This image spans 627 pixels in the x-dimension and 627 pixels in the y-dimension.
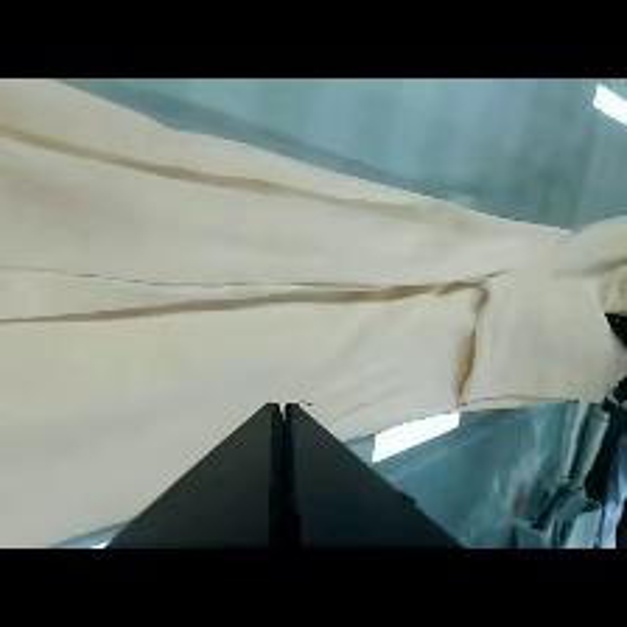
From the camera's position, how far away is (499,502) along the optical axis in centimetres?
71.3

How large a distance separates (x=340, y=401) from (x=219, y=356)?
0.381 ft

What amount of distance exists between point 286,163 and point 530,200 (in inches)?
13.73

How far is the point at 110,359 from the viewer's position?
0.270 metres

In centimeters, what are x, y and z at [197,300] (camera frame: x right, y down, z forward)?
(-4.2, -1.0, 30.0)

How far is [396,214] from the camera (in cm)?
41.6

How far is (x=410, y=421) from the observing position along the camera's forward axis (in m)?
0.496

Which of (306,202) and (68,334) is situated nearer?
(68,334)

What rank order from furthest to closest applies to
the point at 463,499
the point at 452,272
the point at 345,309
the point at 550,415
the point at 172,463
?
the point at 550,415 → the point at 463,499 → the point at 452,272 → the point at 345,309 → the point at 172,463

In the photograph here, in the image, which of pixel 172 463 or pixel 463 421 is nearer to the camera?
pixel 172 463

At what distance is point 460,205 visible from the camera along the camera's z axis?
0.488m

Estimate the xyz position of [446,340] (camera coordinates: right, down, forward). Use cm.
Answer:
(11.8, 1.2, 51.4)

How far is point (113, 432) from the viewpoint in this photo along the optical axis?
28.0 cm

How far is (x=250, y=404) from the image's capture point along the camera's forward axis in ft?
1.145

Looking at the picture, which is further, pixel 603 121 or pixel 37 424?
pixel 603 121

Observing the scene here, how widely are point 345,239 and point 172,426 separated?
0.483 ft

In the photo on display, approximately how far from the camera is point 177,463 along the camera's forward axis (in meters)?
0.316

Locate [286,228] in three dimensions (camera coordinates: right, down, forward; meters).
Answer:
(-0.002, -0.048, 0.338)

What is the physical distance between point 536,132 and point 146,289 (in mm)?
423

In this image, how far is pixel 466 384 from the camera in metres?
0.565

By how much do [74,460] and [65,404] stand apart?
0.083 feet

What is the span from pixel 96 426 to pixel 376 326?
0.209 metres

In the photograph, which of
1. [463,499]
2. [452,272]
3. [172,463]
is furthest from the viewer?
[463,499]
